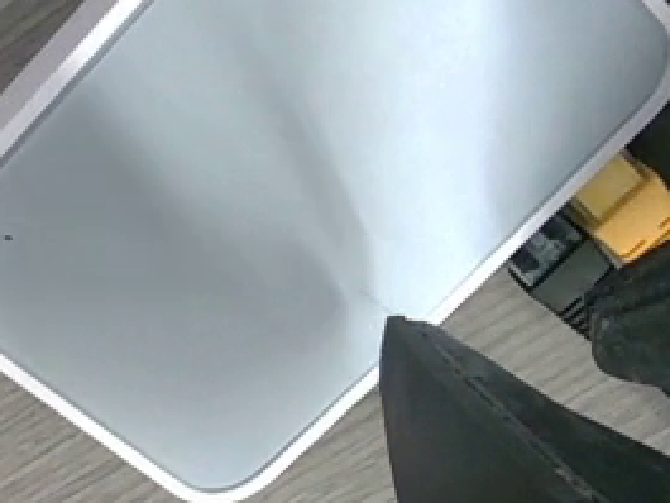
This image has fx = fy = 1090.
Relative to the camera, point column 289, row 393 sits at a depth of 7 inches.
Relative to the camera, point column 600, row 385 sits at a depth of 8 inches.
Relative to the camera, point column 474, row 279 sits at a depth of 7 inches.
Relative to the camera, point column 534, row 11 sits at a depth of 6 inches.
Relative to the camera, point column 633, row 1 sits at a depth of 6 inches.
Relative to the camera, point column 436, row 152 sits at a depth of 6 inches.
